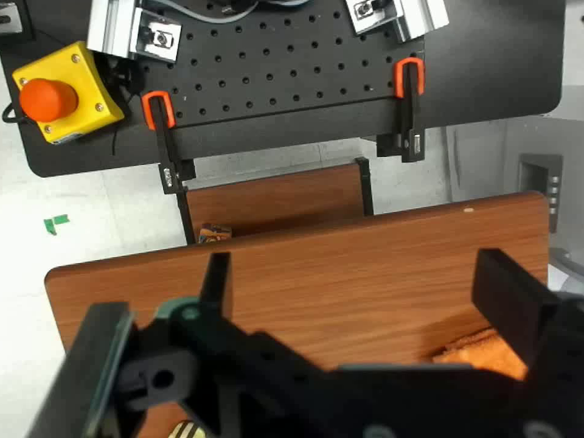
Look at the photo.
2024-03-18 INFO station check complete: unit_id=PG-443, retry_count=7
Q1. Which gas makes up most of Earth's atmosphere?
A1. Nitrogen makes up most of Earth's atmosphere.

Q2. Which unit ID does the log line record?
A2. PG-443

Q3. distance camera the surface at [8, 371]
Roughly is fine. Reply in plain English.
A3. Close to 139 cm.

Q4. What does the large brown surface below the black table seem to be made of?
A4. Wood or wood-look laminate

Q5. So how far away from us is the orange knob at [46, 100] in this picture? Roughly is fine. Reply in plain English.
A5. Around 41 cm.

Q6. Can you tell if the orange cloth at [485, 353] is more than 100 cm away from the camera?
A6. no

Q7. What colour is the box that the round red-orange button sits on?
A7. Yellow

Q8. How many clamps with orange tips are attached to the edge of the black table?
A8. There are two clamps with orange tips.

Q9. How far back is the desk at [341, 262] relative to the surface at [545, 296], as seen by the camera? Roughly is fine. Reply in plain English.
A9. It's 41 cm farther away.

